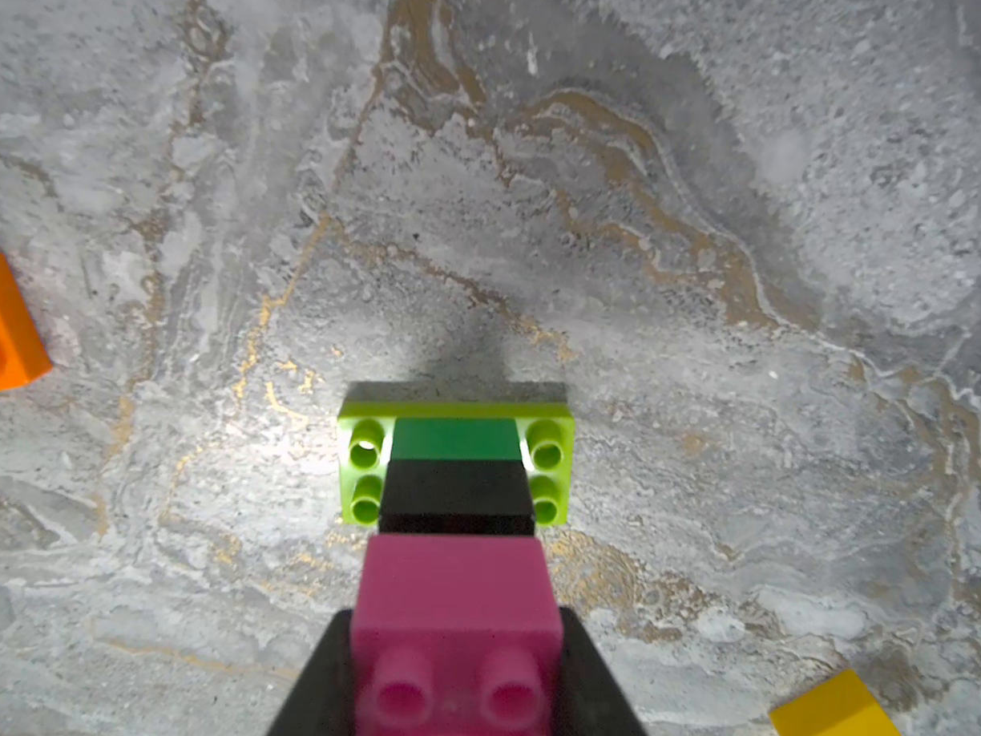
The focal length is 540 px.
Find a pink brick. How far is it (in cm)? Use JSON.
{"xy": [458, 623], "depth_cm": 7.8}
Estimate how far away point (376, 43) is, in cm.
12.6
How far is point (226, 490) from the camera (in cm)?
16.0
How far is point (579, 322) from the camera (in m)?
0.146
